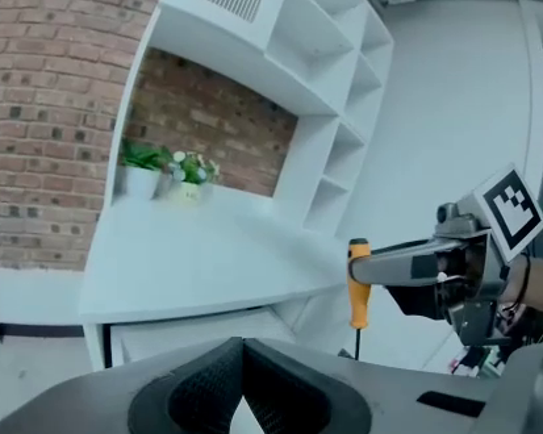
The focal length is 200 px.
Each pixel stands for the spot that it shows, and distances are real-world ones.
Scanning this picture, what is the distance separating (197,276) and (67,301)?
0.872m

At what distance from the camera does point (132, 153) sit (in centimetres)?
46.9

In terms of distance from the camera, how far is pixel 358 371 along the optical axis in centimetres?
6.5

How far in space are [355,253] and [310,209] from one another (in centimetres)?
96.2

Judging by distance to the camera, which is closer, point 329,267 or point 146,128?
point 329,267

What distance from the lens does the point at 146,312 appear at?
0.168 metres

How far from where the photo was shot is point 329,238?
96.1 centimetres

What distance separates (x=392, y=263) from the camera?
17.0cm

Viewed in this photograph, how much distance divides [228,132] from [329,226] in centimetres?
68.4

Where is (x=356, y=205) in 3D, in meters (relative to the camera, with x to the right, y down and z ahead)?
(0.535, -0.076, 1.238)

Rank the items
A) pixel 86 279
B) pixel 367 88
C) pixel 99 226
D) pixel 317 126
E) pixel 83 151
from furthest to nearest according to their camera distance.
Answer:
pixel 367 88 → pixel 317 126 → pixel 83 151 → pixel 99 226 → pixel 86 279

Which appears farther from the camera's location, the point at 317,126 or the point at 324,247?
the point at 317,126

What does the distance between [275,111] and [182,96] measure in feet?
1.470

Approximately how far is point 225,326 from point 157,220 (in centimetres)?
29.2

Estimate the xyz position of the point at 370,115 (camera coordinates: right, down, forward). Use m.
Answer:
(0.511, -0.523, 0.954)

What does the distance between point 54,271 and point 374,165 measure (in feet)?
5.716

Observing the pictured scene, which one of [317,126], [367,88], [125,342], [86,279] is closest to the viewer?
[86,279]

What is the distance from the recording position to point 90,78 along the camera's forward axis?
1.436ft

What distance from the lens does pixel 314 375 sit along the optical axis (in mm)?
64

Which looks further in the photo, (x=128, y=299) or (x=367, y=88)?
(x=367, y=88)

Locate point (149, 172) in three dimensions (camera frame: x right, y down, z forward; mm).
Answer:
(-339, -133, 496)

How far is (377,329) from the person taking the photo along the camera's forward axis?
1.010 m

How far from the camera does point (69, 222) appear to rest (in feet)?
1.721
